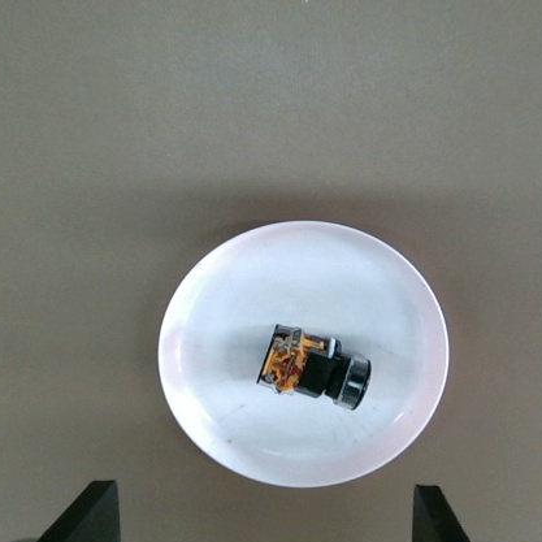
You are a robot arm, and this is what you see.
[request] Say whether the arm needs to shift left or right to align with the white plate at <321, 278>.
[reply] right
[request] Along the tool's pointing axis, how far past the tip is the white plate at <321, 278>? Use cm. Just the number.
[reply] 16.4
